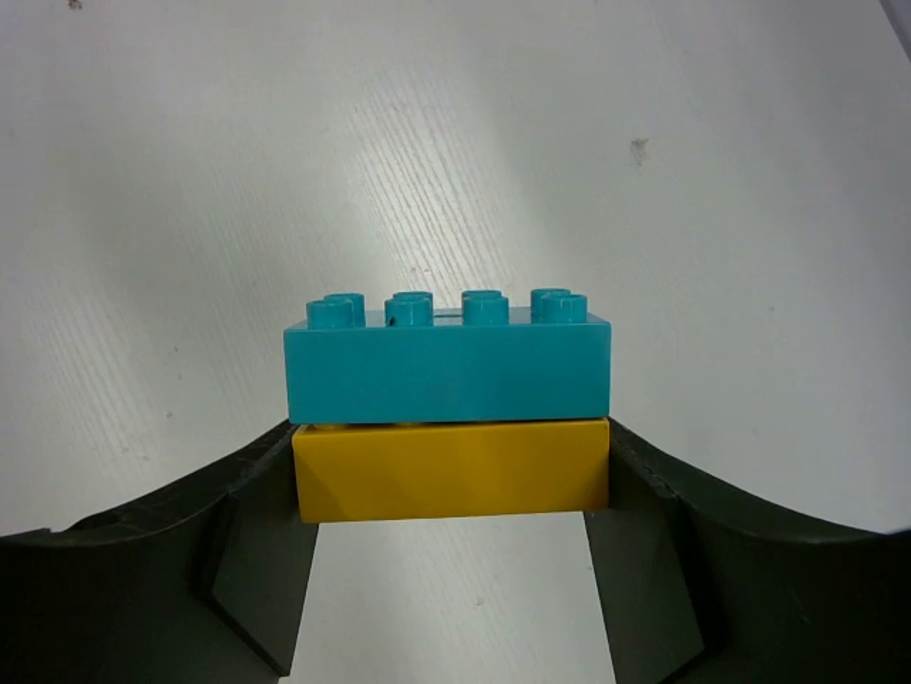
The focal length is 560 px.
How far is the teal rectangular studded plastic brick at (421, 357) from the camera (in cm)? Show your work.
Real size ≈ 6.3 cm
Endpoints: (286, 361), (609, 352)
Size in the image = √((609 - 286)² + (361 - 352)²) = 323 px
Depth = focal length × real size / size in the image = 560 × 6.3 / 323 = 10.9 cm
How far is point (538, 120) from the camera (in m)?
0.365
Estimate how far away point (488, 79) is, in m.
0.363
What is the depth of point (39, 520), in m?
0.278
